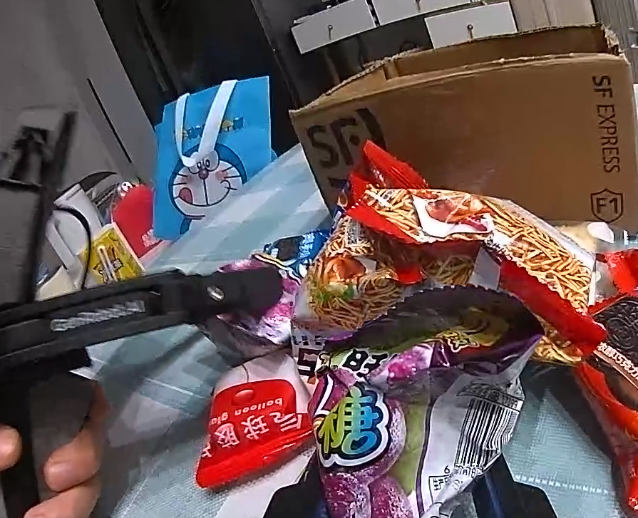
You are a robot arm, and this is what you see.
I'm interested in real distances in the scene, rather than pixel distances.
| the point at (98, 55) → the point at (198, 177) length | 11.8 feet. |
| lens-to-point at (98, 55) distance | 11.0 feet. |
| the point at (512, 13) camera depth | 5.1 feet. |
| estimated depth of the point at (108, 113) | 11.7 feet. |
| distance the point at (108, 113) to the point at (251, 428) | 13.7 feet. |
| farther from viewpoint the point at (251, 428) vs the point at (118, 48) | The point at (118, 48). |
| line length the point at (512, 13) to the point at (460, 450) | 6.5 feet. |
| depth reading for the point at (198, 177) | 2.7 feet. |
